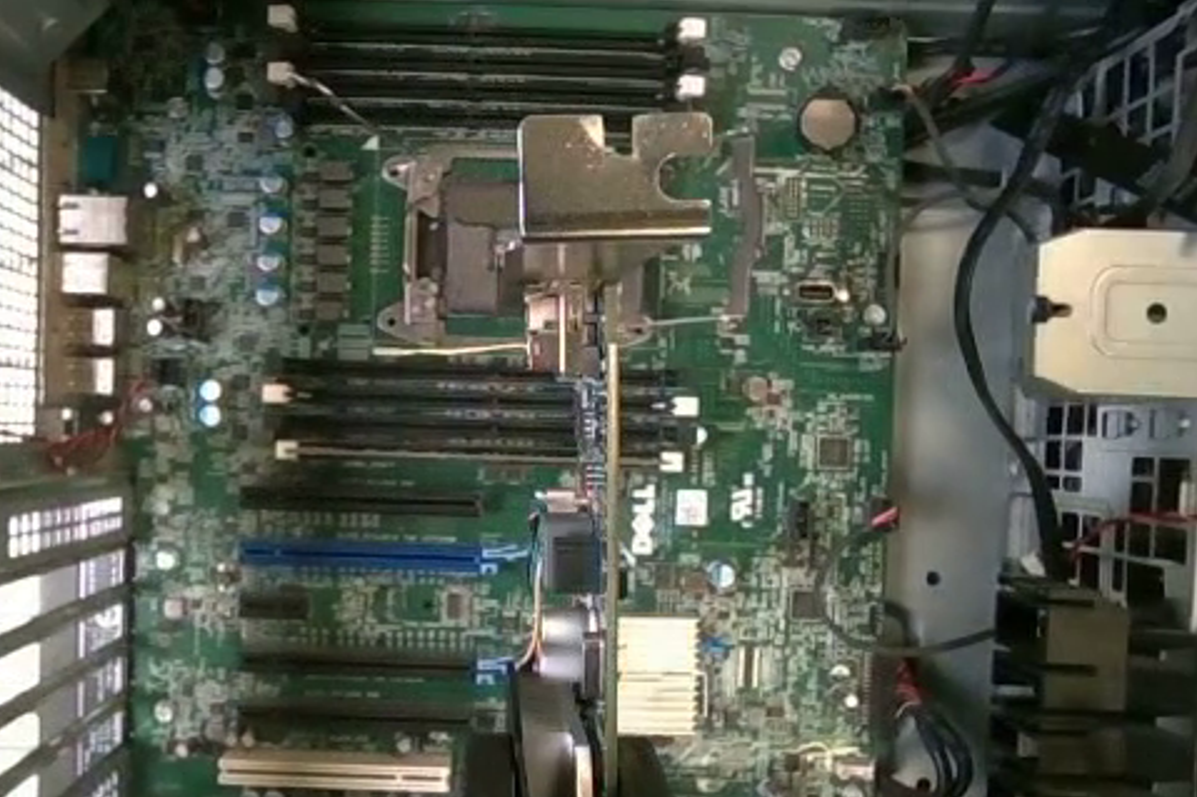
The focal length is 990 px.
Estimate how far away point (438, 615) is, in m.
0.371
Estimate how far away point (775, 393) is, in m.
0.365
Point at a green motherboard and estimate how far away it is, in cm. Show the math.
Pixel: (341, 480)
Edge pixels: (130, 419), (887, 441)
Span in the image = √((887 − 130)² + (441 − 419)²) = 757 px
Physical span ≈ 28.3 cm
Depth = focal length × physical span ÷ span in the image = 990 × 28.3 ÷ 757 = 37.0 cm
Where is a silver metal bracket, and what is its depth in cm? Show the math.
Pixel: (1145, 313)
Edge pixels: (1158, 233), (1158, 396)
Span in the image = 396 − 233 = 163 px
Physical span ≈ 4.7 cm
Depth = focal length × physical span ÷ span in the image = 990 × 4.7 ÷ 163 = 28.5 cm
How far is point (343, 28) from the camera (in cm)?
36.0
